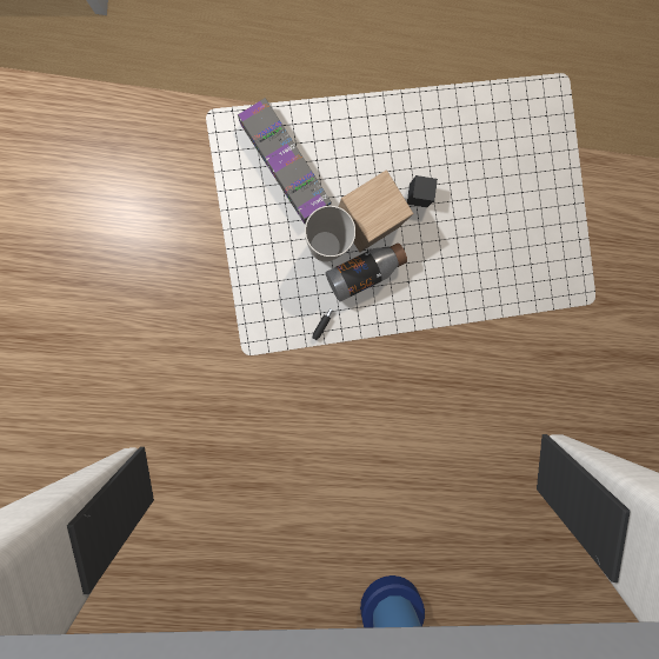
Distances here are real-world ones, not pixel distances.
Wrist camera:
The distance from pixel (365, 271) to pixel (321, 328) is 10 cm.
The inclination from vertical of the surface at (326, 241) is 90 deg.
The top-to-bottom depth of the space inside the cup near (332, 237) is 9 cm.
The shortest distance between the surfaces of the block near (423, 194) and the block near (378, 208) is 3 cm.
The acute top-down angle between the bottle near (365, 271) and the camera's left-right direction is 26 deg.
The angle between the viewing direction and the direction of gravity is 5 deg.
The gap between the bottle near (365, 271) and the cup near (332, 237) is 1 cm.
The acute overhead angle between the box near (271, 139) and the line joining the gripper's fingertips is 59 deg.
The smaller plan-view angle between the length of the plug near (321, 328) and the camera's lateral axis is 60 deg.
